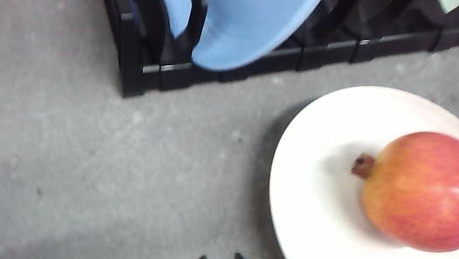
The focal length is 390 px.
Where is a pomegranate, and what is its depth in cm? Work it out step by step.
Position in the image: (427, 191)
Endpoints: (419, 132), (419, 249)
Size in the image = 249 − 132 = 117 px
Actual size ≈ 7.3 cm
Distance = focal length × actual size ÷ size in the image = 390 × 7.3 ÷ 117 = 24.3 cm
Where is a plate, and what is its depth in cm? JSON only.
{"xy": [323, 227], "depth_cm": 28.7}
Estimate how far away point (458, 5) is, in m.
0.372
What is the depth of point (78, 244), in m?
0.251
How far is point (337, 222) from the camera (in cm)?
29.2
